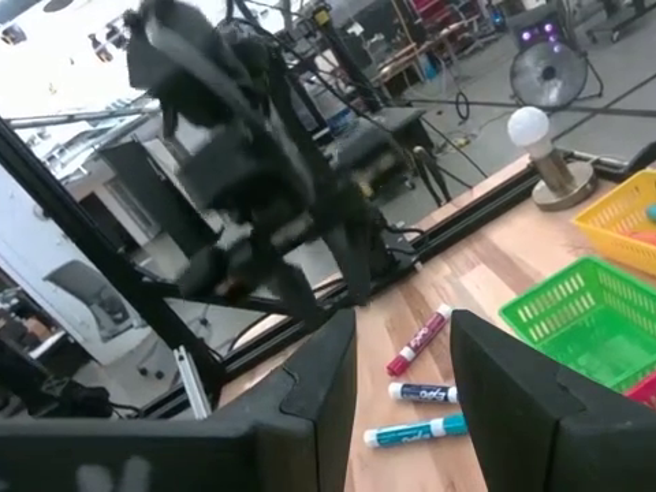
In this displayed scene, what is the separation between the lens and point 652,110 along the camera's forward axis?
2544 mm

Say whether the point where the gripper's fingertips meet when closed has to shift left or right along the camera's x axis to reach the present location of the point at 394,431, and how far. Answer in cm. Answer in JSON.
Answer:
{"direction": "right", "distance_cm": 5.1}

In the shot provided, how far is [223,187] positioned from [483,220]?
0.577 meters

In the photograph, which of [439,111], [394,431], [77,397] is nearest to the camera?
[394,431]

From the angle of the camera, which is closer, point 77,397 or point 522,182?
point 522,182

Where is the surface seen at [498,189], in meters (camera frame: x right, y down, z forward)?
(0.312, -0.104, 0.788)

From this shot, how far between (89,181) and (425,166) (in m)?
3.161

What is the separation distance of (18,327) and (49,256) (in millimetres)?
654

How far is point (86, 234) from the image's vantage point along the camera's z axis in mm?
705

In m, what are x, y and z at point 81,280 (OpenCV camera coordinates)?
(-1.792, 0.255, 3.356)

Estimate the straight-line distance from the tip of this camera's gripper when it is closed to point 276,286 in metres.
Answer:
0.207

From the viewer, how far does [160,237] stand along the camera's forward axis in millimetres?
3959

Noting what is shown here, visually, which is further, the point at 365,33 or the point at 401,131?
the point at 365,33

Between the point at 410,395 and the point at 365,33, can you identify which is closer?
the point at 410,395

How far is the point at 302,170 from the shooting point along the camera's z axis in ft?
1.009

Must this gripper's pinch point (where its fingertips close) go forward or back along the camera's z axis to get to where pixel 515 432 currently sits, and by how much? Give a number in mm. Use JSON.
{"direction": "back", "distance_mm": 40}

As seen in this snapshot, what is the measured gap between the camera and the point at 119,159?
3820 mm

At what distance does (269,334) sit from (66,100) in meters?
3.870

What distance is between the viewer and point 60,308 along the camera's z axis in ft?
12.354

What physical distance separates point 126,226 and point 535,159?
3810 mm

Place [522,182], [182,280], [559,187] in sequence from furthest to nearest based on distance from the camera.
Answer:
[522,182]
[559,187]
[182,280]

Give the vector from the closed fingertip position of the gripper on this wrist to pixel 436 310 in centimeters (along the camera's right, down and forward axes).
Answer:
(12.9, 6.9, 48.1)

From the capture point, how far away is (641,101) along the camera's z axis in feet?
8.874

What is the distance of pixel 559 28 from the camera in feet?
11.996

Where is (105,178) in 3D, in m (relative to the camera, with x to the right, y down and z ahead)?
(-1.865, -0.571, 3.874)

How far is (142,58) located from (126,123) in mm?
4183

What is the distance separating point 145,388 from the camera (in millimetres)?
3232
